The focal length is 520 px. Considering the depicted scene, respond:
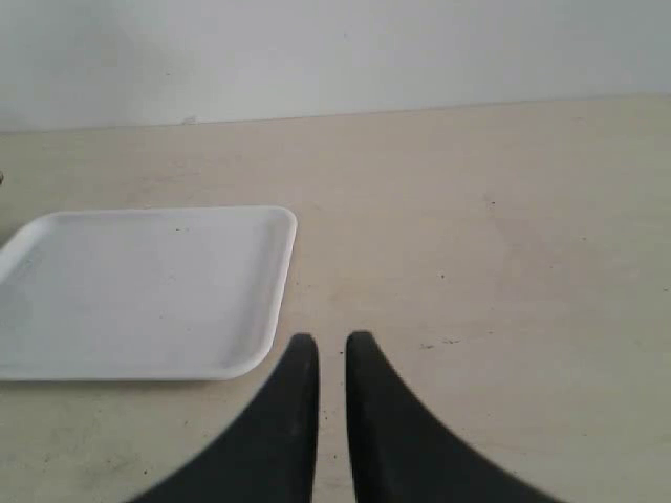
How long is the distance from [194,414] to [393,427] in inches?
10.36

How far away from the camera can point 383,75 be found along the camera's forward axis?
0.618m

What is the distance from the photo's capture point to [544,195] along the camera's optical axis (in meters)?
0.468

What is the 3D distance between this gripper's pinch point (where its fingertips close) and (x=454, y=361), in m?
0.225

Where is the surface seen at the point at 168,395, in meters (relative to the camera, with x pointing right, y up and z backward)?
(-0.103, -0.103, -0.324)

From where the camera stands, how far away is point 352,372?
0.101 metres

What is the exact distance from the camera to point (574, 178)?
0.487 meters

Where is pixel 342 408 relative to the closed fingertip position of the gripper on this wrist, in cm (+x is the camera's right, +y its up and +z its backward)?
(0.4, -7.1, -18.5)

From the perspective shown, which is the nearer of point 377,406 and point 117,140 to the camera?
point 377,406

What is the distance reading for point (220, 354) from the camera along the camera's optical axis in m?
0.347

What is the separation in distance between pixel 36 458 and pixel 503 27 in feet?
1.898

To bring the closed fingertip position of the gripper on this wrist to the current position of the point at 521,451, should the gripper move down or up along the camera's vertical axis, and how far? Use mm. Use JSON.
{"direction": "down", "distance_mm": 83}

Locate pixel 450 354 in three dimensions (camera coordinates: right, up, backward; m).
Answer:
(0.074, -0.080, -0.331)

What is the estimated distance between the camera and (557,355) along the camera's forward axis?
1.062 ft

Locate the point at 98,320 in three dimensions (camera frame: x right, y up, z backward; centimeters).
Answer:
(-17.3, -6.6, -38.3)

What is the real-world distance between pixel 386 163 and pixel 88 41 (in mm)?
378

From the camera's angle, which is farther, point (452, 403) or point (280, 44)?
point (280, 44)

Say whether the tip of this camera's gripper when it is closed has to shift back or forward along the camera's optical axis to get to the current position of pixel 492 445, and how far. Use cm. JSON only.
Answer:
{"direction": "forward", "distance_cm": 15.9}

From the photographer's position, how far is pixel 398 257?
0.414m

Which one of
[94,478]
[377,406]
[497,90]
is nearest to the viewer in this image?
[377,406]

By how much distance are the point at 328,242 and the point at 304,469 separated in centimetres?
36.9

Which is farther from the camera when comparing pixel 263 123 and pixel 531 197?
pixel 263 123

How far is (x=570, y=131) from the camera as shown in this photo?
0.563 m

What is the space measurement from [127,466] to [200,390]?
0.057m

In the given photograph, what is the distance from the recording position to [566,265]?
39.0 centimetres

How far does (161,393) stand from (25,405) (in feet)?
0.284

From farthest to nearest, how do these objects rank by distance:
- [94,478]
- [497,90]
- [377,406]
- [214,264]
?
[497,90] → [214,264] → [94,478] → [377,406]
